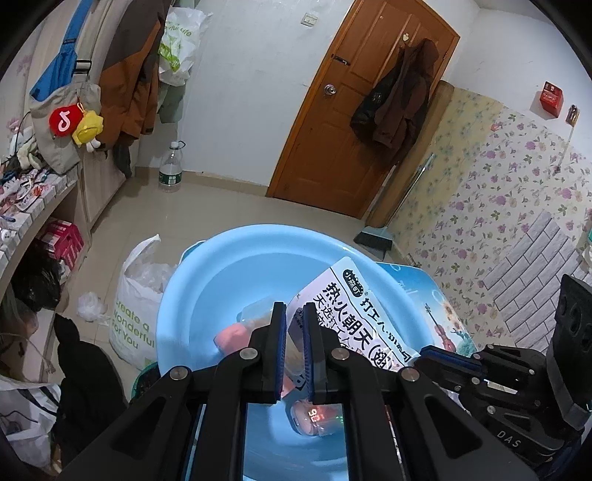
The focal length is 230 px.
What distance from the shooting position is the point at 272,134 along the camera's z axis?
4.464 ft

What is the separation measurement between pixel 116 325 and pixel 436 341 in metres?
0.785

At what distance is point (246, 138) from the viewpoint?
1341 millimetres

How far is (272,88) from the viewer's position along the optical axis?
1.133m

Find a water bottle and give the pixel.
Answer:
(170, 172)

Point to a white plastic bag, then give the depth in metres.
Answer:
(137, 307), 0.460 metres

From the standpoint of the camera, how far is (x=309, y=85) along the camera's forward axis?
1159 millimetres

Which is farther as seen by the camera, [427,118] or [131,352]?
[427,118]

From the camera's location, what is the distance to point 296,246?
0.867 ft

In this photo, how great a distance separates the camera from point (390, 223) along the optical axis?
1796mm

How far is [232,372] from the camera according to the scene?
68mm

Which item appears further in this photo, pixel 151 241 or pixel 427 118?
pixel 427 118

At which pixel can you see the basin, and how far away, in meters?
(192, 281), 0.166 meters

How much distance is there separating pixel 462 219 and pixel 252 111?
4.937 ft

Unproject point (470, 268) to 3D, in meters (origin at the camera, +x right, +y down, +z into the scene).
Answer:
(1.072, 0.110, 1.085)

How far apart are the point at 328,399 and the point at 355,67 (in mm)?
1656

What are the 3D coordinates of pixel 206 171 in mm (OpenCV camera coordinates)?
(-617, -551, 1430)

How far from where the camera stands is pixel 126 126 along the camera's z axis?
0.578 m

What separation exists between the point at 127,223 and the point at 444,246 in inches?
75.64

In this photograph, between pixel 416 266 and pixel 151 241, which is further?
pixel 416 266
